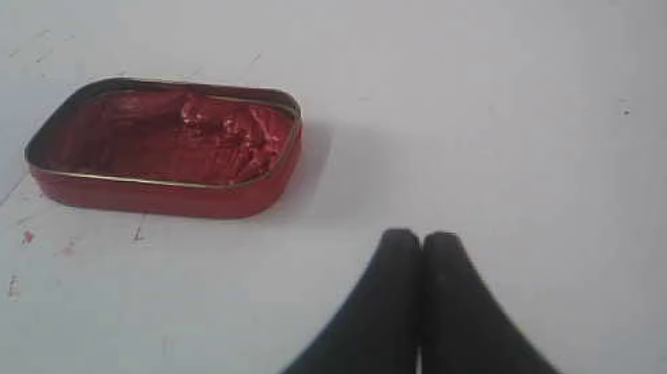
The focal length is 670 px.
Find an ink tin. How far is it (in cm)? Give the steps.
Pixel: (166, 146)
Opposite edges: (31, 137), (298, 158)
Apparent span = √((298 − 31)² + (158 − 137)²) = 268 px
Actual span ≈ 13.4 cm
Distance from the camera = focal length × actual span / apparent span = 670 × 13.4 / 268 = 33.5 cm
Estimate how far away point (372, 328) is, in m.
0.083
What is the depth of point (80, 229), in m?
0.333
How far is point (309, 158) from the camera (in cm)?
37.2
